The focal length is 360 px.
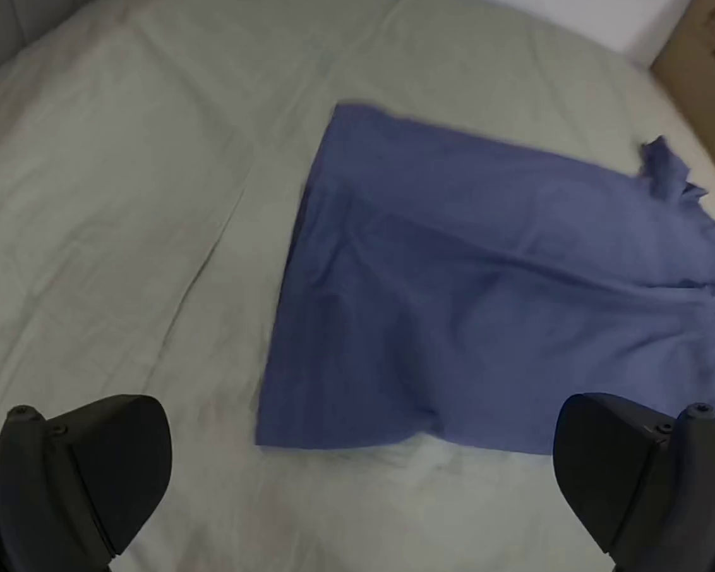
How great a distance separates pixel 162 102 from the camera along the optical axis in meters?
0.31

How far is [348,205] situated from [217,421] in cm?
19.0

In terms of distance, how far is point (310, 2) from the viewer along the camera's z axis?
0.46 metres

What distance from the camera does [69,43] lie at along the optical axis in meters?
0.35

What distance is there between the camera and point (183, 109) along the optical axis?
0.31 m

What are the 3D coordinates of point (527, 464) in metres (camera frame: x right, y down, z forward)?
(0.118, 0.132, 0.222)

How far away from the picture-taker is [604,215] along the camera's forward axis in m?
0.34

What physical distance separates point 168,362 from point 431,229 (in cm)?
22.5

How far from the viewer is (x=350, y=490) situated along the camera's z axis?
7.96 inches

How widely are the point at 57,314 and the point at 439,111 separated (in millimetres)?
422

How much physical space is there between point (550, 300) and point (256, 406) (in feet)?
0.80

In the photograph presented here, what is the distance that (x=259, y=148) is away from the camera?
0.30 metres

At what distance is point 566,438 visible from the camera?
3.11 inches

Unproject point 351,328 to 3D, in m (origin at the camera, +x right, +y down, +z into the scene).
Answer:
(-0.004, 0.030, 0.246)

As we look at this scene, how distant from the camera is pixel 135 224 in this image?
25.0 centimetres

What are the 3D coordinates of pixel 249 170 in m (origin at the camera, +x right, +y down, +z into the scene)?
(-0.095, -0.098, 0.290)

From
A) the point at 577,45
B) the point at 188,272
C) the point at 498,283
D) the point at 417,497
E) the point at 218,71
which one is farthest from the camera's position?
the point at 577,45

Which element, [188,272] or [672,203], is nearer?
[188,272]

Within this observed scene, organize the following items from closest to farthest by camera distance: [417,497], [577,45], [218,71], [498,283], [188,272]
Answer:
1. [417,497]
2. [188,272]
3. [498,283]
4. [218,71]
5. [577,45]

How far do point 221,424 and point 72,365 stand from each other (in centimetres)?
11.6

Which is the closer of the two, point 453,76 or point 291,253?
point 291,253

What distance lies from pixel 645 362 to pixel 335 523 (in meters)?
0.30

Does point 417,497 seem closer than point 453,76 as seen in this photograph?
Yes
